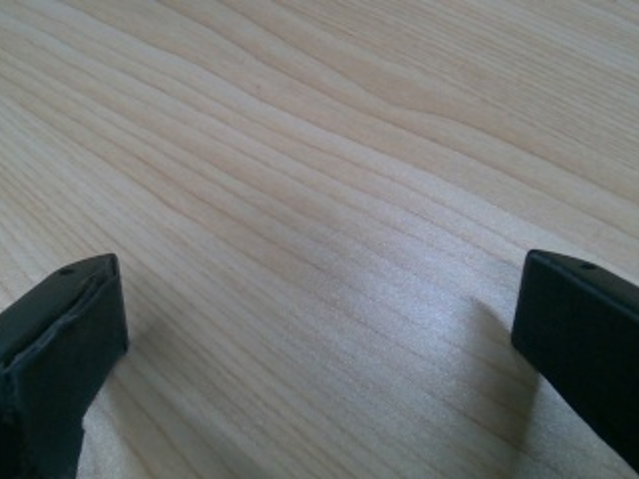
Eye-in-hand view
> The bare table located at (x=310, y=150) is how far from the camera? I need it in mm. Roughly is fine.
127 mm
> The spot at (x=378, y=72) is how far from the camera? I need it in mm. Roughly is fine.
144 mm
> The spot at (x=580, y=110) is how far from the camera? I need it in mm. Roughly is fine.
143 mm
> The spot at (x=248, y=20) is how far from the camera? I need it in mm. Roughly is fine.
151 mm
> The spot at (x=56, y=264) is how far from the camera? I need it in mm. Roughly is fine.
104 mm
